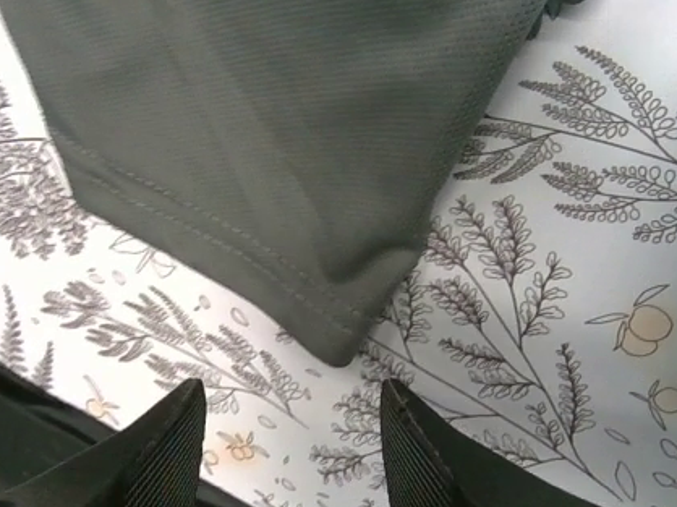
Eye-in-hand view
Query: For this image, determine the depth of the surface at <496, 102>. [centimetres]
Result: about 16 centimetres
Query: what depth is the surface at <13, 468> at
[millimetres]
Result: about 266 millimetres
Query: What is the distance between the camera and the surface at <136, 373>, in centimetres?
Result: about 22 centimetres
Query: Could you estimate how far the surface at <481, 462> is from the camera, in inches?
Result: about 4 inches
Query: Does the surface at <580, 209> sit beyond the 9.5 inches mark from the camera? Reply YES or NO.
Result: NO
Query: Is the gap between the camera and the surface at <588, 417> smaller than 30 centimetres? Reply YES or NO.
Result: YES
